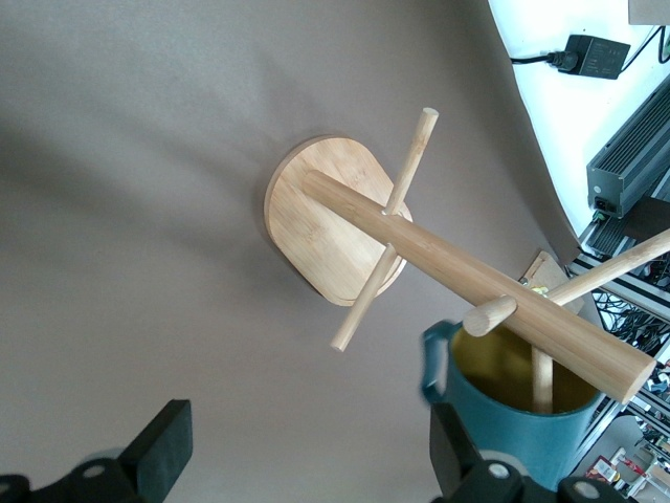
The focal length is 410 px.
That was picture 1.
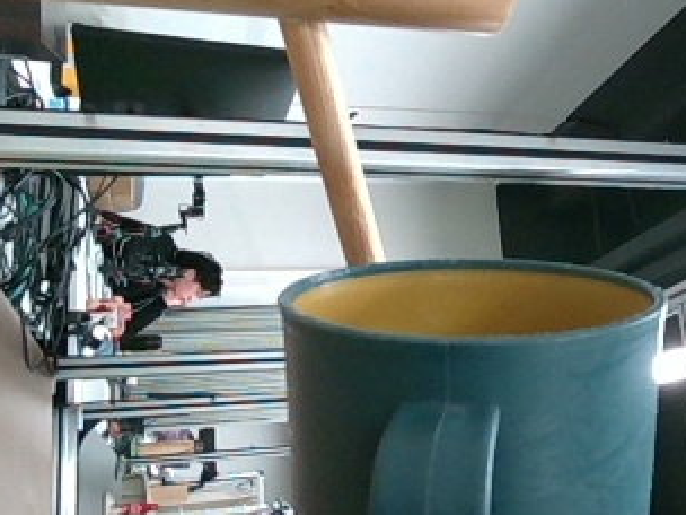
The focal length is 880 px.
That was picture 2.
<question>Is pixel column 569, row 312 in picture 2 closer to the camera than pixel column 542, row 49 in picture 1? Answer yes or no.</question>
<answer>yes</answer>
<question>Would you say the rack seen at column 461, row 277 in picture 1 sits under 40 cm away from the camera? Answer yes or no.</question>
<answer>yes</answer>
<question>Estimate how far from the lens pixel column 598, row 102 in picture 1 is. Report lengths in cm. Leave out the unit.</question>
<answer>59.7</answer>
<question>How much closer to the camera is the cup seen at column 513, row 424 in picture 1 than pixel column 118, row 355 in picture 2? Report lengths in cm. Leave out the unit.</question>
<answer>165.5</answer>
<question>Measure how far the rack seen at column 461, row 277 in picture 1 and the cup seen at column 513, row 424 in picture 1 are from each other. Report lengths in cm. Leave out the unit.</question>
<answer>8.0</answer>
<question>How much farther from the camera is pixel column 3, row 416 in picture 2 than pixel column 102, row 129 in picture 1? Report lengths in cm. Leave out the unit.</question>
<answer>105.7</answer>
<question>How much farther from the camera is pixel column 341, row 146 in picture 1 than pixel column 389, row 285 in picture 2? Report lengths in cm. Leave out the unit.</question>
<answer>16.0</answer>
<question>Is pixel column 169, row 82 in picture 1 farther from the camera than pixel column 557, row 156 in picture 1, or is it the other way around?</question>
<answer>pixel column 557, row 156 in picture 1</answer>
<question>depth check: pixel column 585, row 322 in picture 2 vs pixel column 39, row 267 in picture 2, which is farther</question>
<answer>pixel column 39, row 267 in picture 2</answer>
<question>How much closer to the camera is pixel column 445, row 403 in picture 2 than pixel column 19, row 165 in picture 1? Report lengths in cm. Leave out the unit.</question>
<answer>10.4</answer>
